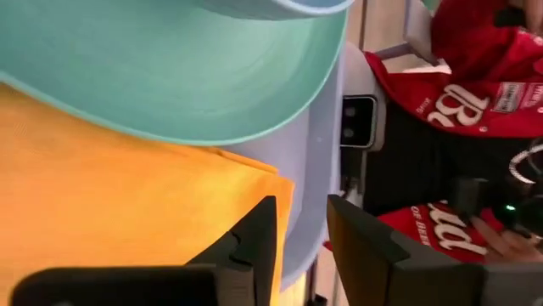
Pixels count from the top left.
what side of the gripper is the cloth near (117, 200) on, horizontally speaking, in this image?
left

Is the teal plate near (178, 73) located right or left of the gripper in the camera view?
left

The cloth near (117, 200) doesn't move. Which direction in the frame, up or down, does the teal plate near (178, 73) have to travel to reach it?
down

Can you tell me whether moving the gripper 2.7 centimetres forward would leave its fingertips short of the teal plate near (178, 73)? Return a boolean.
true

